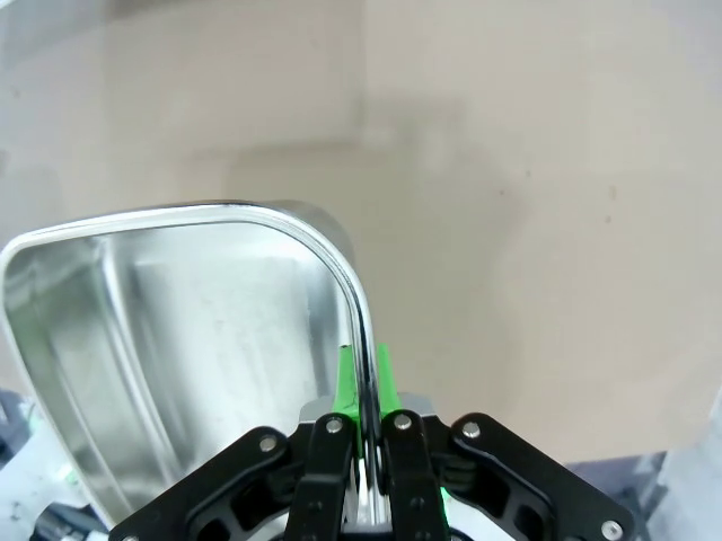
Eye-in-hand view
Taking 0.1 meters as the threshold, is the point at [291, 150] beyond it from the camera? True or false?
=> True
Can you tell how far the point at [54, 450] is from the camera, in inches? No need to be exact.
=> 23 inches
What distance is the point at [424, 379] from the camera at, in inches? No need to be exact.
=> 14 inches
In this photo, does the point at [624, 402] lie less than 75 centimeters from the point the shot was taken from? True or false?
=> True
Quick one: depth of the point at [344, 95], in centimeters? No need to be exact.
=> 29 centimeters
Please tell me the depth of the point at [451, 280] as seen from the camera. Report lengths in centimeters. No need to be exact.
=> 33 centimeters
